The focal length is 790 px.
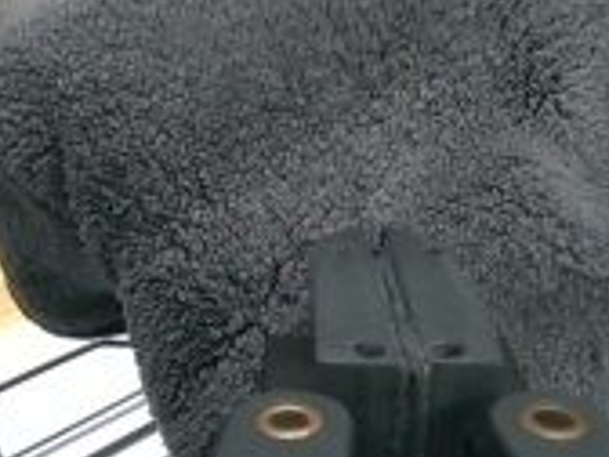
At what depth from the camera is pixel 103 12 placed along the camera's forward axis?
0.315 ft

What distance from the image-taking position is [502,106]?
0.395ft

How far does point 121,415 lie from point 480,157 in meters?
0.30

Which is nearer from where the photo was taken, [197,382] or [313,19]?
[197,382]

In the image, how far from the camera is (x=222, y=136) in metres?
0.10

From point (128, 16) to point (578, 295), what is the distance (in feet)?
0.23

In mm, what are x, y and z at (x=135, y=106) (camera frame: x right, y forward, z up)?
(-21, 97, 15)

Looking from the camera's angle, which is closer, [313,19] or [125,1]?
[125,1]

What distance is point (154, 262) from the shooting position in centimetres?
9.9

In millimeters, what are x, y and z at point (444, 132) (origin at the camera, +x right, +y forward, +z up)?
(21, 117, 14)

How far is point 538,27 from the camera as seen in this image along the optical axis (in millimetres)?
131

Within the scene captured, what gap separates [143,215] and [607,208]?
7.6 centimetres

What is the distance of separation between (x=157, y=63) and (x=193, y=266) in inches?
1.02

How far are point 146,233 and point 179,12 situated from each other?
0.03 metres

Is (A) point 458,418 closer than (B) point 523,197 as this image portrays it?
Yes

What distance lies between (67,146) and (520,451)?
0.06 meters

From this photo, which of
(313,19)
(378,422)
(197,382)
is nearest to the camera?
(378,422)

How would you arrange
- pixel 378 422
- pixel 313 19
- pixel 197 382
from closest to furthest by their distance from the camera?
pixel 378 422, pixel 197 382, pixel 313 19

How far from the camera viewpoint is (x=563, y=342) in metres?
0.11

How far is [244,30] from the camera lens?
0.341ft

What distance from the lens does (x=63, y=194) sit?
0.320ft

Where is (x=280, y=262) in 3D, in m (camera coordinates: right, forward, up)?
(-0.003, 0.105, -0.005)

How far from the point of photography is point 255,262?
0.10 meters
